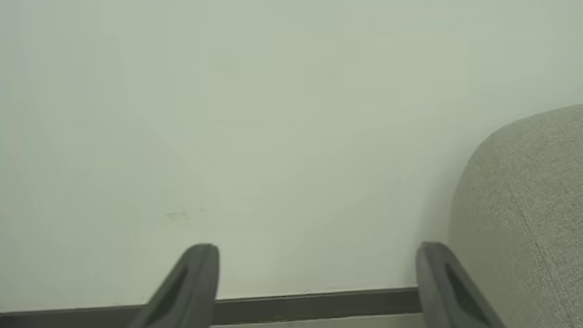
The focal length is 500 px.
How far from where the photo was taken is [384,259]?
67.1 centimetres

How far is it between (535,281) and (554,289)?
1.9 centimetres

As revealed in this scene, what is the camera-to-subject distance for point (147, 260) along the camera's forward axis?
743 mm

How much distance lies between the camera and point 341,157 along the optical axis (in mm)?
613

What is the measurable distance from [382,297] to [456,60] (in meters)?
0.343

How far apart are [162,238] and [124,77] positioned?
226 millimetres

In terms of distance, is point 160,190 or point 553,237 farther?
point 160,190

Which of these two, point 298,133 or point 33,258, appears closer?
point 298,133

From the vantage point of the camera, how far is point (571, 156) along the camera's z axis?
0.374 metres

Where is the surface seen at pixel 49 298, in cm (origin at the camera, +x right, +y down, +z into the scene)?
(-38.9, 21.7, 81.8)

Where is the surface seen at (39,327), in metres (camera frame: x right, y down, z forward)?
(-0.423, 0.274, 0.846)

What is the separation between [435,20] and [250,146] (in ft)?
0.829

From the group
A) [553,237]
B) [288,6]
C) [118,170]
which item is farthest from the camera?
[118,170]

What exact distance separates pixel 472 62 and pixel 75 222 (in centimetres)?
56.5

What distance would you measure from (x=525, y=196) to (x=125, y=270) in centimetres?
59.5

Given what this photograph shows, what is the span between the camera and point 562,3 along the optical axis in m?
0.488

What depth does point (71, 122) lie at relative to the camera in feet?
2.164

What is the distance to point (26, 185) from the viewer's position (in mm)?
717

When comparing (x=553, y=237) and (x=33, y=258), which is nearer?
(x=553, y=237)

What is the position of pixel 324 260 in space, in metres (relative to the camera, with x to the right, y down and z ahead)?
(0.045, 0.133, 0.689)

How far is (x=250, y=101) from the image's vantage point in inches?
23.69

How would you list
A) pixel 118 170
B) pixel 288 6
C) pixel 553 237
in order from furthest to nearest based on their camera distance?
pixel 118 170 → pixel 288 6 → pixel 553 237

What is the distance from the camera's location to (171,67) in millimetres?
601
